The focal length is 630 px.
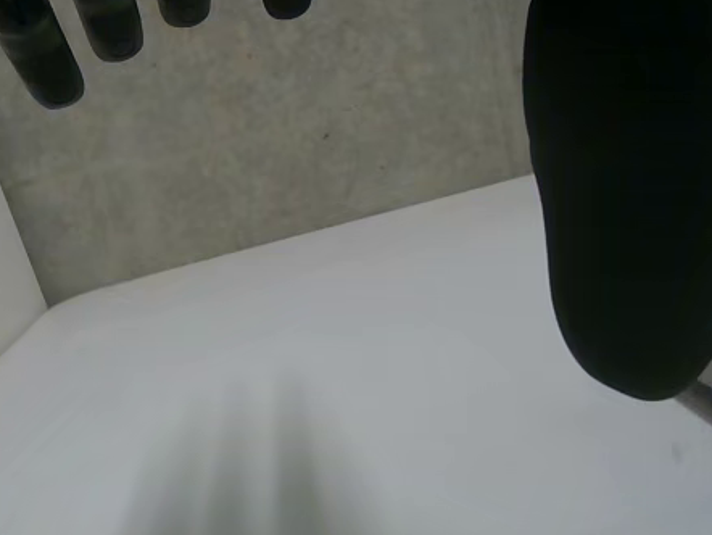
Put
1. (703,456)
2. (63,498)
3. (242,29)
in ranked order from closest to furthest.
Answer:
(703,456) < (63,498) < (242,29)

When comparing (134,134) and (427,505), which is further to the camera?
(134,134)

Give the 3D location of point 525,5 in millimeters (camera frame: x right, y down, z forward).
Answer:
(182, -282, 687)

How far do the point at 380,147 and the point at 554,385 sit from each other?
1.496 feet

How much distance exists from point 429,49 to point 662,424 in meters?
0.527

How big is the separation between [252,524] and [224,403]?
11.5 centimetres

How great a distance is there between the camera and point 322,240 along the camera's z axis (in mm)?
671

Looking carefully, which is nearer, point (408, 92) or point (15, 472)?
point (15, 472)

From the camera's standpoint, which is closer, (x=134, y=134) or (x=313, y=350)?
(x=313, y=350)

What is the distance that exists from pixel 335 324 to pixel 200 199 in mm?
329

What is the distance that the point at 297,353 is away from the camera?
39.9 cm

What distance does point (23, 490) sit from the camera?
0.315 meters

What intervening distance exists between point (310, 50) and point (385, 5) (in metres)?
0.093

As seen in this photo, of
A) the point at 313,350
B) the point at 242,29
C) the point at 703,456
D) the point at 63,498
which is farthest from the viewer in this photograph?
the point at 242,29

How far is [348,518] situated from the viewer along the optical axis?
23.8 centimetres

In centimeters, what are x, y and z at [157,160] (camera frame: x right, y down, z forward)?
(-21.9, -11.8, 67.9)

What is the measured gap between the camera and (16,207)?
2.199ft

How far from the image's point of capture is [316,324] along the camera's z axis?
1.446 ft

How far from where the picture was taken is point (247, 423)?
1.070 feet

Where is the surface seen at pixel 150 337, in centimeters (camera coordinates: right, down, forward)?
(-16.5, 5.6, 49.8)

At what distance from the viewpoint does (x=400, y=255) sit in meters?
0.554

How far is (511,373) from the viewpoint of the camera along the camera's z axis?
317mm

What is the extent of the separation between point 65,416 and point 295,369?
153 millimetres
